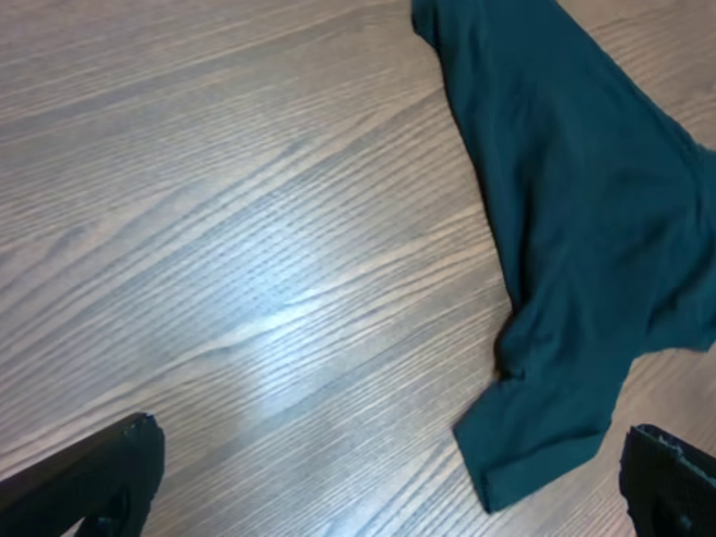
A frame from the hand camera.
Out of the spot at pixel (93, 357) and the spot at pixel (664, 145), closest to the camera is the spot at pixel (93, 357).
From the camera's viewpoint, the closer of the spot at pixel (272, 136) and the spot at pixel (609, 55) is the spot at pixel (272, 136).
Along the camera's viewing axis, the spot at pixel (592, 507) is 0.421 m out.
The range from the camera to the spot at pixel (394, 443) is 0.391 m.
